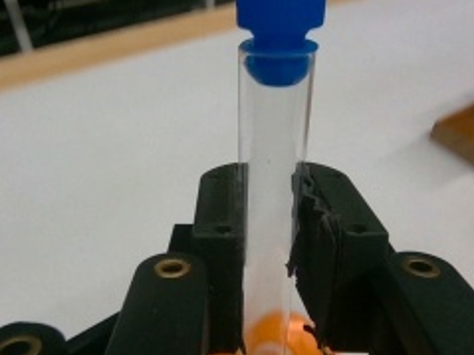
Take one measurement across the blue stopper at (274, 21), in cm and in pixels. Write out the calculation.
True span ≈ 1.2 cm
Edges: (239, 23), (322, 20)
Span in pixels = sqrt((322 - 239)^2 + (23 - 20)^2) = 83 px
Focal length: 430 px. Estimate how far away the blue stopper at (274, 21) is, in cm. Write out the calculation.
Depth = focal length * true span / span in pixels = 430 * 1.2 / 83 = 6.2 cm
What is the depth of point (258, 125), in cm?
7.2
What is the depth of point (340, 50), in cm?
38.5
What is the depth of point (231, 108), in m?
0.319
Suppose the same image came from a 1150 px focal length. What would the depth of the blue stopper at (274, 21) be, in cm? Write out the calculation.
Depth = focal length * true span / span in pixels = 1150 * 1.2 / 83 = 16.6 cm
